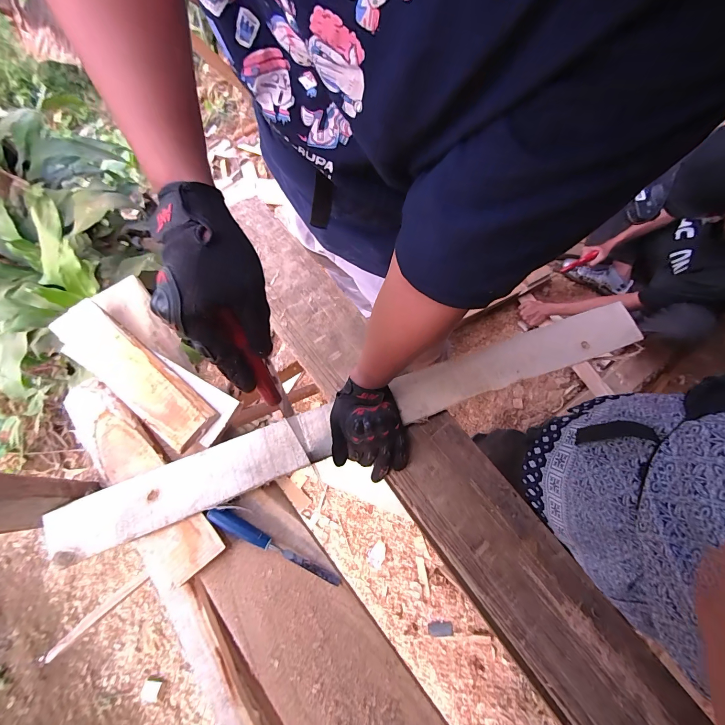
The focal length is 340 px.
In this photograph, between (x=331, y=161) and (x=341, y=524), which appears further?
(x=341, y=524)

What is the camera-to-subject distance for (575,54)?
14.5 cm

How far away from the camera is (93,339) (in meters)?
0.642

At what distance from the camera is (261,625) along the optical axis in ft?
1.633

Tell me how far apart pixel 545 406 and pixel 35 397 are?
1.842 m

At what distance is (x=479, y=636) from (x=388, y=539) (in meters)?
0.375

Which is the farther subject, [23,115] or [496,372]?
[23,115]

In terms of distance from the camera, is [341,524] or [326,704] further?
[341,524]

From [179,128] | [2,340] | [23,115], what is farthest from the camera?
[23,115]

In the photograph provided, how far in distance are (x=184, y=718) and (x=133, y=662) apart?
34.5cm

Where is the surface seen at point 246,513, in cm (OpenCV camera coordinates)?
(-18.9, 24.5, 54.4)

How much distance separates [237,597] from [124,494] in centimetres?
24.0

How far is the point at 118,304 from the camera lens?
713mm

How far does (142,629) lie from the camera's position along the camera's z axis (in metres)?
1.610

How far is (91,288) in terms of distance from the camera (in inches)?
38.24

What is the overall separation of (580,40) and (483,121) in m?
0.062

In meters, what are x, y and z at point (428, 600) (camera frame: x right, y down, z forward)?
(0.212, 0.768, 1.085)

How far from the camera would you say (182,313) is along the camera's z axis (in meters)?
0.271

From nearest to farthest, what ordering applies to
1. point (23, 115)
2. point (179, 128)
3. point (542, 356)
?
point (179, 128)
point (542, 356)
point (23, 115)

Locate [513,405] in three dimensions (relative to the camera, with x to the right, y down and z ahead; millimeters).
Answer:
(556, 158, 1239)

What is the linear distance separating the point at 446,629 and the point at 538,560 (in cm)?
74.9

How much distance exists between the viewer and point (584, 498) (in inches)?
17.67

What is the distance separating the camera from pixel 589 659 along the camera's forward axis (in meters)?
0.480
